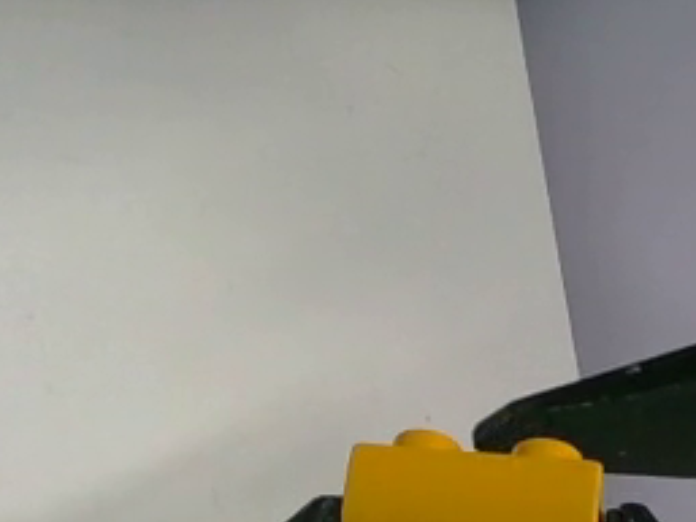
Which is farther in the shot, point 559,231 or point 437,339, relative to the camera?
point 559,231

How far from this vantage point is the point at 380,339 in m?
0.548

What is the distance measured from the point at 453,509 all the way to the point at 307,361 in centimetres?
37.1

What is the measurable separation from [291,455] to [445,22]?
29.8cm

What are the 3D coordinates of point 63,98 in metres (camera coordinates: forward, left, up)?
(0.401, 0.098, 0.056)

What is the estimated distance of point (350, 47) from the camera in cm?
56.1

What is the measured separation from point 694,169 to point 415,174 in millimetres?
250

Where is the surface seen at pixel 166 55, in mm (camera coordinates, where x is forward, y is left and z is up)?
(449, 70, 80)

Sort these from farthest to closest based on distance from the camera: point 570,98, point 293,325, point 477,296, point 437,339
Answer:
point 570,98 > point 477,296 > point 437,339 > point 293,325

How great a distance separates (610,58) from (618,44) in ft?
0.036

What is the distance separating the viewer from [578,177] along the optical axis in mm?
786

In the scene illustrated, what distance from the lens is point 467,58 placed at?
66.8 cm

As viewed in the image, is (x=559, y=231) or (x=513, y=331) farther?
(x=559, y=231)

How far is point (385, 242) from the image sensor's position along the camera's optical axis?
1.857 ft

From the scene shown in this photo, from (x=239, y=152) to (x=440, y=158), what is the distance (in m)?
0.180

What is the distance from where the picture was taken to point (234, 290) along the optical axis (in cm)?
46.2

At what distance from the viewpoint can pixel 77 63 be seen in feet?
1.340

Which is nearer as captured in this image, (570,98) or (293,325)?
(293,325)

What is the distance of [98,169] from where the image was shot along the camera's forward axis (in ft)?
1.342

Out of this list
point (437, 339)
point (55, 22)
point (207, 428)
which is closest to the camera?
point (55, 22)

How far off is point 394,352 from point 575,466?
1.416 feet

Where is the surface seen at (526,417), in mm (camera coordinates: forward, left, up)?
(165, -28, -25)

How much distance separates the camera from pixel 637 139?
2.482 feet
